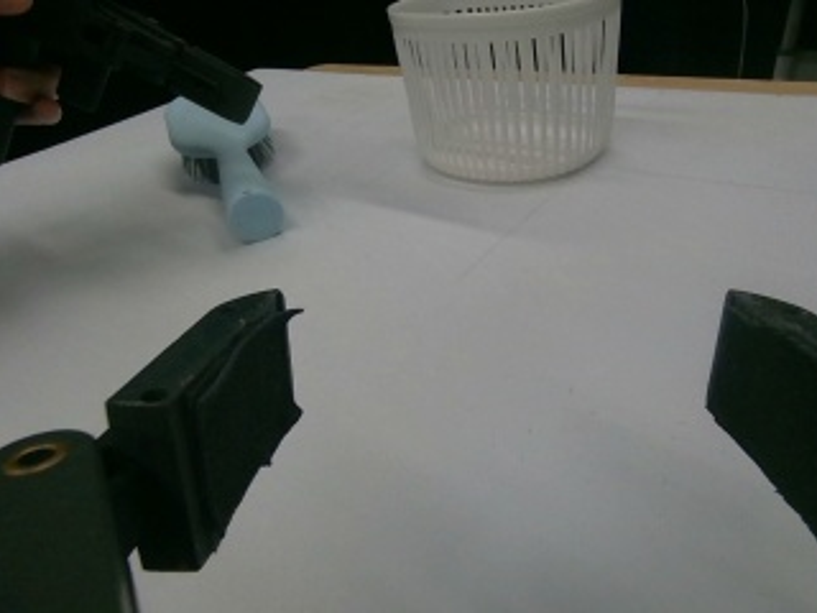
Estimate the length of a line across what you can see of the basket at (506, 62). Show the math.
Real span ~ 11.9 cm
Opposite edges: (407, 90), (614, 90)
Apparent span = 614 - 407 = 207 px
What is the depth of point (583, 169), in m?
0.33
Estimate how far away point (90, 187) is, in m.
0.43
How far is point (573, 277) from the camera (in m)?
0.25
